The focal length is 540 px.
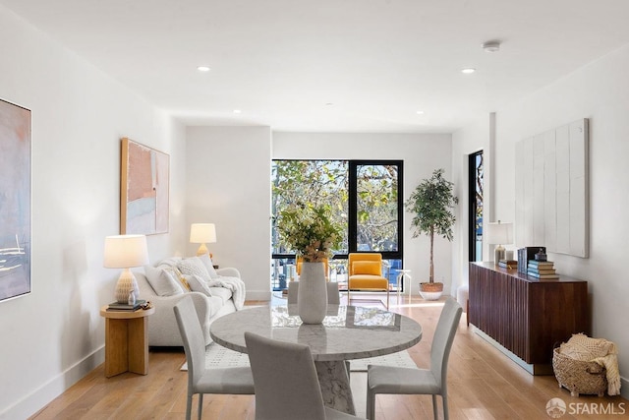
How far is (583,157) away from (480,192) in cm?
329

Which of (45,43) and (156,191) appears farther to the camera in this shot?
(156,191)

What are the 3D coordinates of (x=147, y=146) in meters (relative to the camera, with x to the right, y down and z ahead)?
(-1.92, -0.74, 6.27)

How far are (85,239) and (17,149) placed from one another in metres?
1.28

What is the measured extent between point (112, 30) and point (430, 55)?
2.40m

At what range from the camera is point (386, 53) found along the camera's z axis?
14.1 ft

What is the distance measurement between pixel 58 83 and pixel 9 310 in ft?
5.69

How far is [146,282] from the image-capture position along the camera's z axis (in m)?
5.45

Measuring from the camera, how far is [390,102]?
6.26m

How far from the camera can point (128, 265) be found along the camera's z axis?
4.54 metres

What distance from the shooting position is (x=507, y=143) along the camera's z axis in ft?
20.9

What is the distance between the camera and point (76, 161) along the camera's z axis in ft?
14.5

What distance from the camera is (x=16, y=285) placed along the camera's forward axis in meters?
3.43

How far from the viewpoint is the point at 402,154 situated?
8.88 metres

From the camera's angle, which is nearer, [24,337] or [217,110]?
[24,337]

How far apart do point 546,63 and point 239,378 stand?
11.7ft

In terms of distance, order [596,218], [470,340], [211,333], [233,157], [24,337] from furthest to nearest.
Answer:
[233,157], [470,340], [596,218], [24,337], [211,333]

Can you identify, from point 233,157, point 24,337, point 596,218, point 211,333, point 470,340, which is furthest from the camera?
point 233,157

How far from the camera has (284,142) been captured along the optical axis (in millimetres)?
8805

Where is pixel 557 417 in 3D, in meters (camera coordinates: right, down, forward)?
(1.63, 1.39, 3.63)

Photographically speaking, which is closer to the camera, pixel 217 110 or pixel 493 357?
pixel 493 357

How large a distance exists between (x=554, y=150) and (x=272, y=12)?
310 cm

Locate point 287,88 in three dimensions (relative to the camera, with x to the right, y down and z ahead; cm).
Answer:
(-27, -124, 552)
